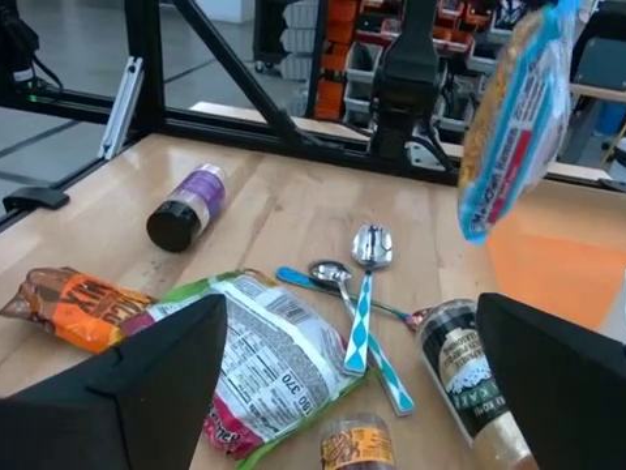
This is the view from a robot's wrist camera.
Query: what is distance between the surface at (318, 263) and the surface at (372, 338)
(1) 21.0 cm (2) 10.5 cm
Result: (2)
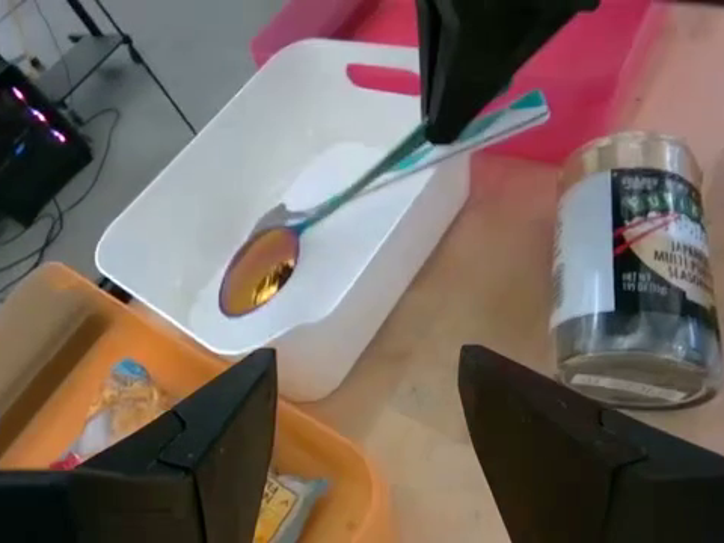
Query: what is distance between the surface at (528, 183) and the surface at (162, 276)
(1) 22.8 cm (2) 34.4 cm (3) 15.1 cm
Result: (1)
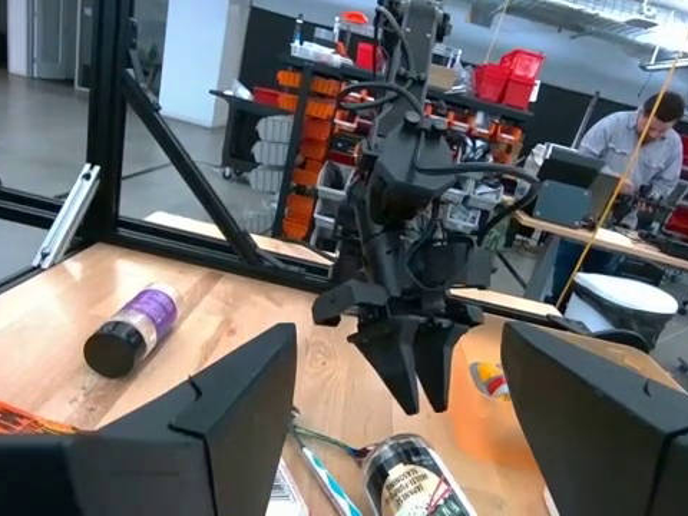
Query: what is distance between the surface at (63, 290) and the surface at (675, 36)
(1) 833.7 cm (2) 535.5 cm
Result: (2)
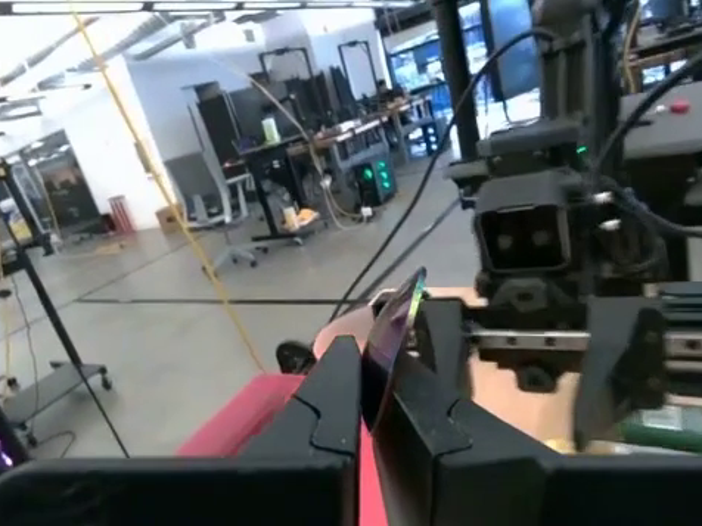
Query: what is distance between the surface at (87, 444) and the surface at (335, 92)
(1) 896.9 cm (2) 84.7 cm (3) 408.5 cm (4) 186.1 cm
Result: (3)
